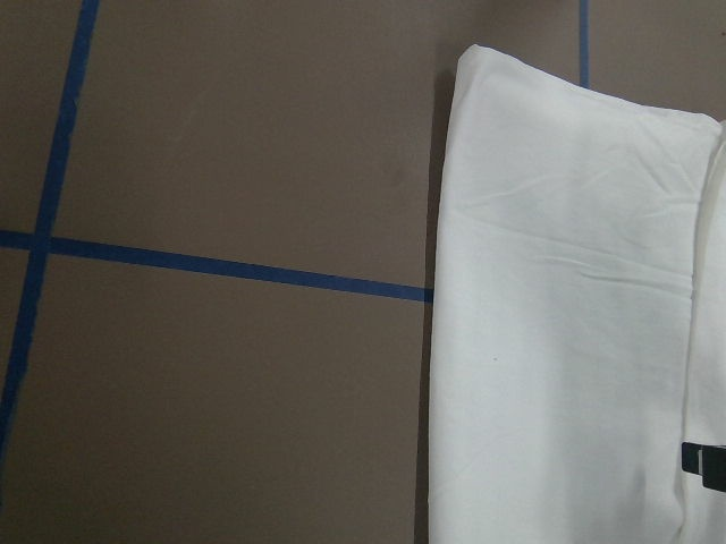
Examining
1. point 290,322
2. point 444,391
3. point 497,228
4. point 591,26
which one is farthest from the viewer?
point 591,26

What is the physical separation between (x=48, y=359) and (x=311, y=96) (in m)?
0.241

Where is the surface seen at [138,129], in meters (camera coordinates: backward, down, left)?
(-0.338, -0.093, 0.144)

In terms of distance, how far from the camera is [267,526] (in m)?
0.327

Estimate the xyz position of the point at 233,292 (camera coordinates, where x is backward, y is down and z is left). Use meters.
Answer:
(-0.342, 0.012, 0.084)

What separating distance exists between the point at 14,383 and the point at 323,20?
31.8 centimetres

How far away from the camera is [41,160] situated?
0.316m

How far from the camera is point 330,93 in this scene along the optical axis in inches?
15.23

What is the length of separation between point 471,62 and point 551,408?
10.81 inches

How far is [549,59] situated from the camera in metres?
0.466

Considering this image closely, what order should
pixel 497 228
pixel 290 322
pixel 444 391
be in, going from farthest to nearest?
pixel 497 228, pixel 444 391, pixel 290 322

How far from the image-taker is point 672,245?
0.476 meters

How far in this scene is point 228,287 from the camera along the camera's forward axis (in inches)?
13.44

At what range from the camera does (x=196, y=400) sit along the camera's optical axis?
0.325 metres

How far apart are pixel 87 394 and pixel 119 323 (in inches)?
1.74

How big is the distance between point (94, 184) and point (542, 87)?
1.176 ft

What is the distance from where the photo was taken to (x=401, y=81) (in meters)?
0.409

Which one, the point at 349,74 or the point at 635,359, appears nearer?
the point at 349,74

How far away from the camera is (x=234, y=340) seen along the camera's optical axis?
0.337m

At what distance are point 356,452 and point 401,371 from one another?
6.3cm

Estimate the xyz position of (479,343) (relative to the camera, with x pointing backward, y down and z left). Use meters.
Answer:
(-0.392, 0.051, -0.086)

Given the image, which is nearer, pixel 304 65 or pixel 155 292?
pixel 155 292
